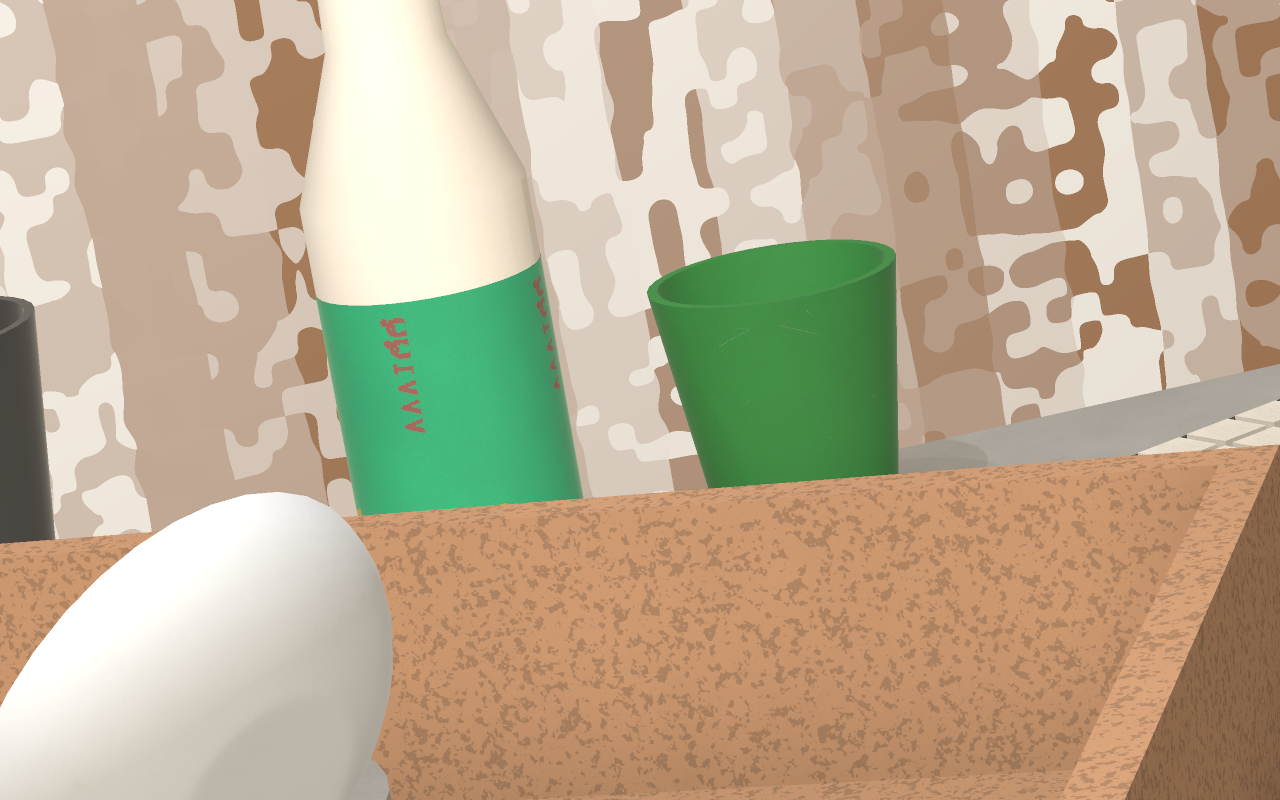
[INFO] Distance (the cup @ 786,360, point 767,510): 18.0 centimeters
[INFO] Distance (point 120,654, point 417,282): 30.4 centimeters
[INFO] Distance (point 663,285, point 364,154): 15.9 centimeters
[INFO] Distance (point 922,771, point 957,11): 60.9 centimeters
[INFO] sensor-to-point 922,771 distance: 95.2 centimeters
[INFO] front-most of the cup @ 786,360, point 957,11: The cup @ 786,360
[INFO] point 417,282 z-depth: 102.4 centimeters
